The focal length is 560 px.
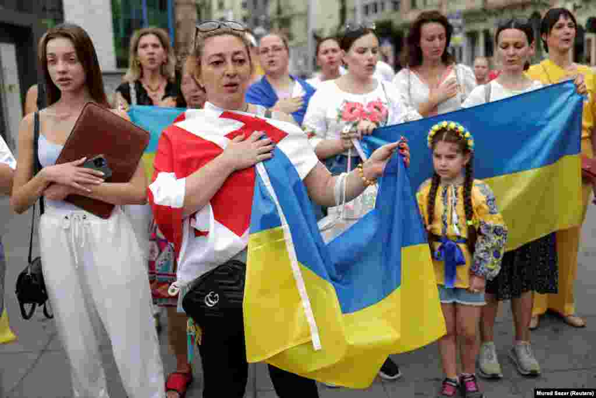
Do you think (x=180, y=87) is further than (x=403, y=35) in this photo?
No

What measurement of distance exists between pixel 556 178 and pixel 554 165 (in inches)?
3.3

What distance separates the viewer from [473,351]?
3.27 metres

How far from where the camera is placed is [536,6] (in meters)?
34.8

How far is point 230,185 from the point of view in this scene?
2.15 metres

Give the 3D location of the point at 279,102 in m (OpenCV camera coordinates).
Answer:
(-0.13, -0.70, 4.09)

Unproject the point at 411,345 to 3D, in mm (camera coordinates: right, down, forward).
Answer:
(522, 673, 2562)

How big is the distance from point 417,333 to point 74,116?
76.3 inches

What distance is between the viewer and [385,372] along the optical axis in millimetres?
3586

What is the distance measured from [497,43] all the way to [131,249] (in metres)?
2.76

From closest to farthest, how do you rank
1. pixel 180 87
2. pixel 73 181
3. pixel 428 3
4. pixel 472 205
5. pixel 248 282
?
pixel 248 282
pixel 73 181
pixel 472 205
pixel 180 87
pixel 428 3

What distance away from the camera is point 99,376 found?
2.75 metres

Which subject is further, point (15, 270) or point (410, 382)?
point (15, 270)

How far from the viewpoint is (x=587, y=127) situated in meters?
4.03

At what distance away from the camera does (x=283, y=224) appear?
2.12 metres

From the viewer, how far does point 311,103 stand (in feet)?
12.2

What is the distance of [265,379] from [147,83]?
2.36 metres

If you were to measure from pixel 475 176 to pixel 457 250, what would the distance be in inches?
29.5

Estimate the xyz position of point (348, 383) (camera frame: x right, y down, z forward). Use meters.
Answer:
(0.19, 0.70, 2.12)

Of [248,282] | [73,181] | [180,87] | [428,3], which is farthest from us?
[428,3]

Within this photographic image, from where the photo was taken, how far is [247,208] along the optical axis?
7.04 ft

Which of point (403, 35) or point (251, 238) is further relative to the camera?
point (403, 35)

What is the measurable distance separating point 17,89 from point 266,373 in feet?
31.1
